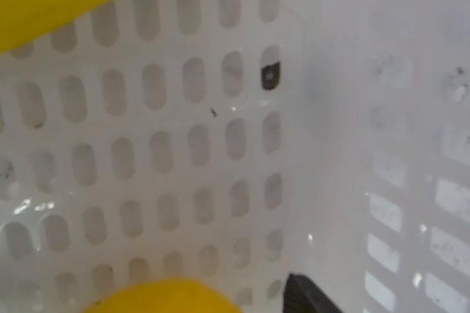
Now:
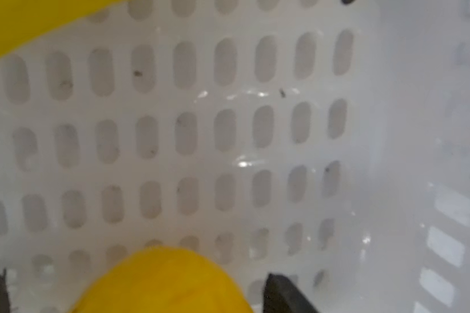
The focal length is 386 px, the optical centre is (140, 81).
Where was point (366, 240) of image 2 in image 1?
hidden
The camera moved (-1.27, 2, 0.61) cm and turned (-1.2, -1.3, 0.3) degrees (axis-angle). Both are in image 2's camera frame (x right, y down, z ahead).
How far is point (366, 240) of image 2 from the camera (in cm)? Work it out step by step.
Same point in image 1: hidden, so can't triangulate
Depth by eye ≈ 11.6 cm
